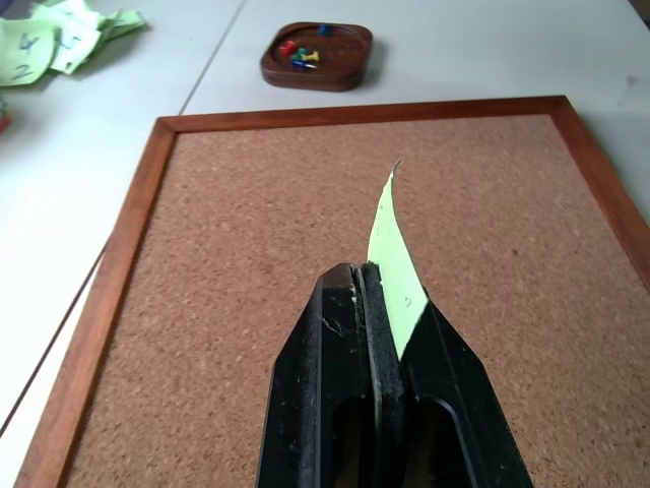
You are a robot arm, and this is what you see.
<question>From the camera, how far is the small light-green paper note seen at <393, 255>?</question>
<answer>About 85 millimetres</answer>
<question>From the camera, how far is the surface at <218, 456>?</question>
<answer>About 159 millimetres</answer>
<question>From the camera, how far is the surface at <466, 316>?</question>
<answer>About 189 millimetres</answer>
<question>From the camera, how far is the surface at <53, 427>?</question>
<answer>About 168 millimetres</answer>
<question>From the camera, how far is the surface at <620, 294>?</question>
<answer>About 190 millimetres</answer>
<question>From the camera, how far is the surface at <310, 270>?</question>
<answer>About 210 millimetres</answer>
